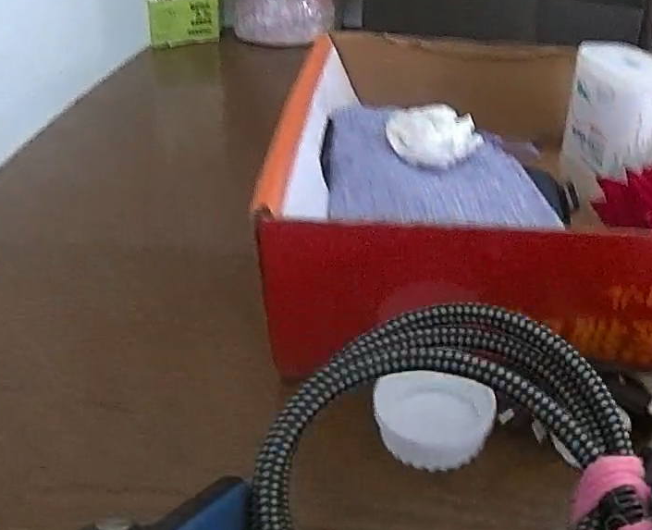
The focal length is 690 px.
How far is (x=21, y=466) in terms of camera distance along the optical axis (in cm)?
23.4

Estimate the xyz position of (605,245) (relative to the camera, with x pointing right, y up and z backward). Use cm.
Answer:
(8.9, 0.7, -21.0)

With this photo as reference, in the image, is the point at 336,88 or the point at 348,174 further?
the point at 336,88

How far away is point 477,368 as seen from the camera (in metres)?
0.16

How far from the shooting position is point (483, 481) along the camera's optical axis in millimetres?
217

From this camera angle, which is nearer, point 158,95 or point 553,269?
point 553,269

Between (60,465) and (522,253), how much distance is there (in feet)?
0.59

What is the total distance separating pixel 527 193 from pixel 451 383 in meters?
0.11

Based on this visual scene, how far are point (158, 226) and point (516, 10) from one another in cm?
39.2

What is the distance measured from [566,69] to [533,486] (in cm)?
28.6

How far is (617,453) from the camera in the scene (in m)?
0.14

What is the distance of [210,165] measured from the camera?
42.9 centimetres

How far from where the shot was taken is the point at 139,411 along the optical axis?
0.842 feet

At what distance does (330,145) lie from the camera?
0.33 m

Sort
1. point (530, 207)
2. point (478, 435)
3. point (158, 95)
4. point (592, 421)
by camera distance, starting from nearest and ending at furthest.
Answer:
point (592, 421)
point (478, 435)
point (530, 207)
point (158, 95)

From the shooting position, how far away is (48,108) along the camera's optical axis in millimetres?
854

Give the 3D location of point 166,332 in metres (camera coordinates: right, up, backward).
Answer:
(-0.070, -0.028, -0.295)
